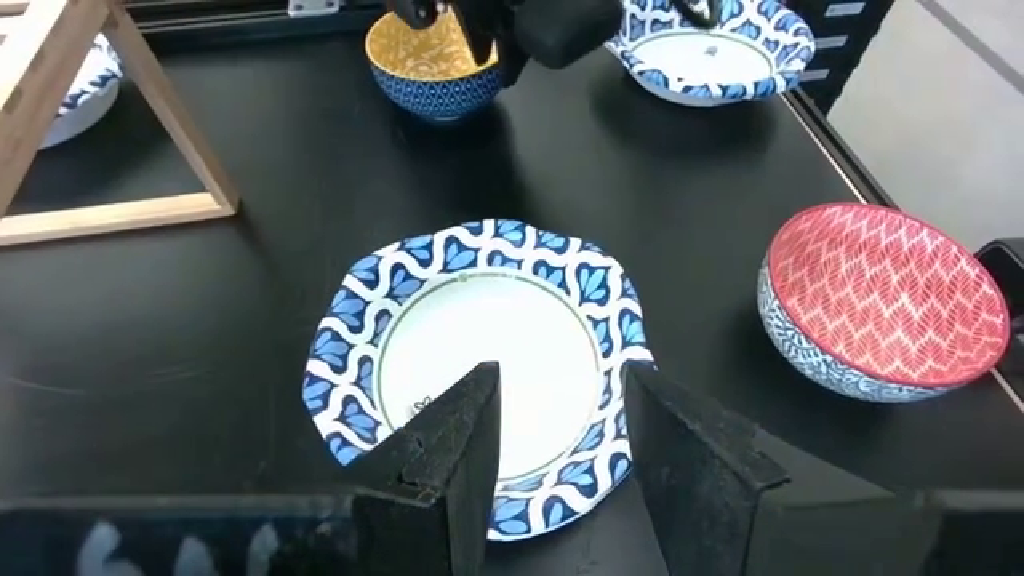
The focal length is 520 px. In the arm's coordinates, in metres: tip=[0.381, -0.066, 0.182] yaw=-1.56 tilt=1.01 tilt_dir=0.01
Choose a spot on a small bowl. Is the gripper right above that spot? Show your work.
Small bowl: at (884, 311)
Spot straight below the gripper: (542, 540)
Error right in the image ~ 0.218 m
Error up in the image ~ 0.135 m
Image right, in the arm's axes = (cos(yaw), sin(yaw)) = (cos(-1.56), sin(-1.56)) = (0.011, -1.000)
Image up, in the arm's axes = (-sin(yaw), cos(yaw)) = (1.000, 0.011)
Move = error right * image right + error up * image up = 0.218 * (0.011, -1.000) + 0.135 * (1.000, 0.011) = (0.137, -0.217) m
Target = tip + move = (0.381, -0.066) + (0.137, -0.217) = (0.518, -0.283) m
Distance to move = sqrt(0.137**2 + (-0.217)**2) = 0.257 m
Lined up (within 0.02 m)? 0.257 >= 0.02, so no
